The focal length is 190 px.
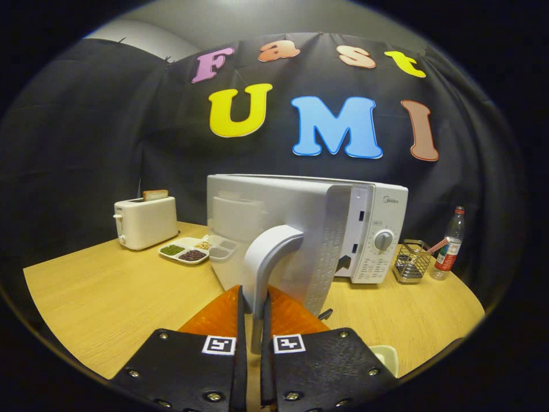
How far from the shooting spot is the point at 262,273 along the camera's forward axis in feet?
0.36

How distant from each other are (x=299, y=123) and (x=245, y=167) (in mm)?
300

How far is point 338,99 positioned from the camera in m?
0.60

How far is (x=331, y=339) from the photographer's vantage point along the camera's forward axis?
0.201ft

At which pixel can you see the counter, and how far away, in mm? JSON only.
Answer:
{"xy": [111, 297], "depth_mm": 209}

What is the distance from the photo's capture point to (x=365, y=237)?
329 millimetres

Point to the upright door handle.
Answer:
[267, 257]

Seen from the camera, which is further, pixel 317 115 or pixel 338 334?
pixel 317 115

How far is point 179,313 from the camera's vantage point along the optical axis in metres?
0.23

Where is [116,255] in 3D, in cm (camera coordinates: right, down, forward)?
(-45.2, 16.1, 37.9)

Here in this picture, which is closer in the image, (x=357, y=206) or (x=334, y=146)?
(x=357, y=206)

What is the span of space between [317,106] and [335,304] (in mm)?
730

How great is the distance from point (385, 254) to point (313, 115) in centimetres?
59.7

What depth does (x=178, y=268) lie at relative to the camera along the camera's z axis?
0.39 m

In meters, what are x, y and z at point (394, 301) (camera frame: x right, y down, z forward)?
(0.257, 0.219, 0.277)

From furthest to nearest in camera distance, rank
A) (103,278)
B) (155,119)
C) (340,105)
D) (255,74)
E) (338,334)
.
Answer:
1. (155,119)
2. (255,74)
3. (340,105)
4. (103,278)
5. (338,334)

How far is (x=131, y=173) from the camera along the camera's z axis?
0.77 meters

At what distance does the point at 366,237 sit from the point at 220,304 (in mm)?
308

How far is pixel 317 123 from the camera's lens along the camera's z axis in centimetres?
63.3
